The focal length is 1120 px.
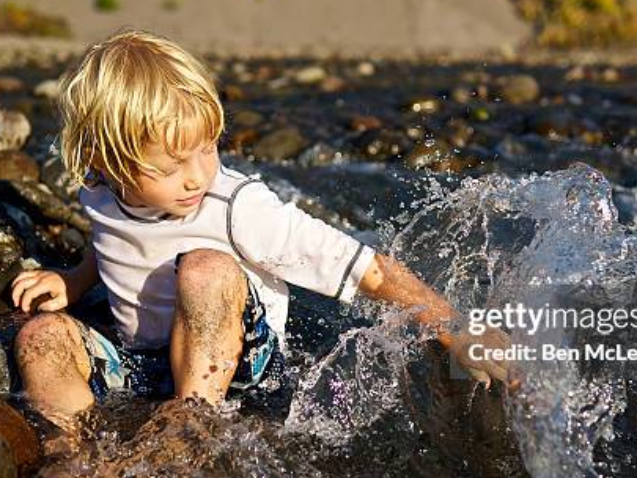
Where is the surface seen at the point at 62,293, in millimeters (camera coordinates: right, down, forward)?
(-871, 184, 3853)

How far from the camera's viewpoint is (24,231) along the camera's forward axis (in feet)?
15.6

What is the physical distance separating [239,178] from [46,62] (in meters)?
9.93

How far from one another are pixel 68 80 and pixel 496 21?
19.6 m

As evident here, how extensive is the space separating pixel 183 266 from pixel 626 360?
166 cm

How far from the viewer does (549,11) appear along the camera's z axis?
2240 centimetres

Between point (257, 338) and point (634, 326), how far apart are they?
154 cm

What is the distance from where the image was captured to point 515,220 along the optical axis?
4130 millimetres

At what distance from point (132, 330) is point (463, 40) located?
733 inches

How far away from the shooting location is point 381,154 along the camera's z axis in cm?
696

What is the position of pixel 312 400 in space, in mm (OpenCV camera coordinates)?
(-19, 500, 3489)

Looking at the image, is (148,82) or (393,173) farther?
(393,173)

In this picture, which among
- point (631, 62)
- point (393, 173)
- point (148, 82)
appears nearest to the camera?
point (148, 82)

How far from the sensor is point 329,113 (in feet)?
27.6

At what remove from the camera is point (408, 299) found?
11.0 ft

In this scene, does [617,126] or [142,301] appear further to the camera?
[617,126]

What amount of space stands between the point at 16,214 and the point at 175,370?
1.91 m

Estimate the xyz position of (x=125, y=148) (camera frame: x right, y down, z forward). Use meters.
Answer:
(-0.52, -0.25, 3.06)

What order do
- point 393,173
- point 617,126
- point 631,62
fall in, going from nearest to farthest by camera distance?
1. point 393,173
2. point 617,126
3. point 631,62

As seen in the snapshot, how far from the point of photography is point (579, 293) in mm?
3728

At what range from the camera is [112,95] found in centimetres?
304

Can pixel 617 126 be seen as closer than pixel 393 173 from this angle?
No

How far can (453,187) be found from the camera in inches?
226
